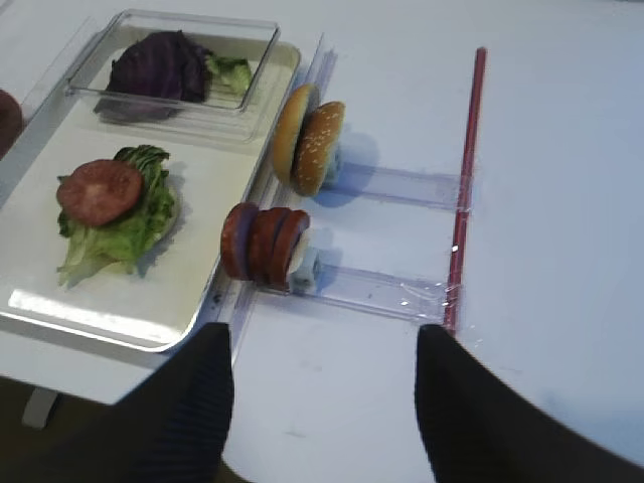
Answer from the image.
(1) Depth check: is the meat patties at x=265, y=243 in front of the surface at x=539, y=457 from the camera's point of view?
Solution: no
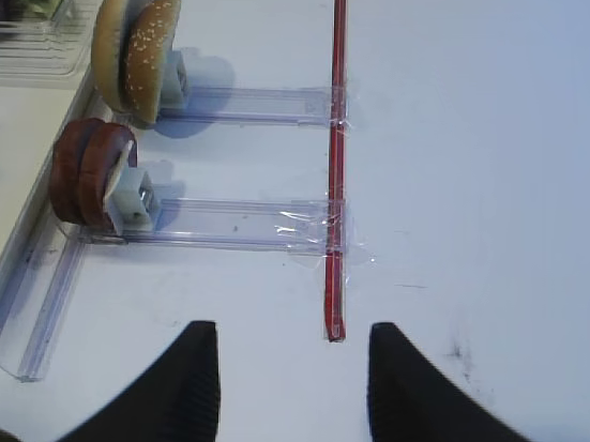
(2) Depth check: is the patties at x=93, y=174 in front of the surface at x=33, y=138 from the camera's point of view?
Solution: yes
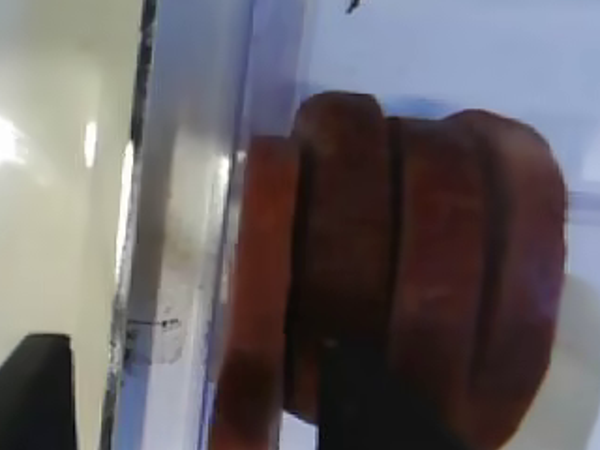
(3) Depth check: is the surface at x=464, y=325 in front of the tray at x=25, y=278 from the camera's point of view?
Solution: yes
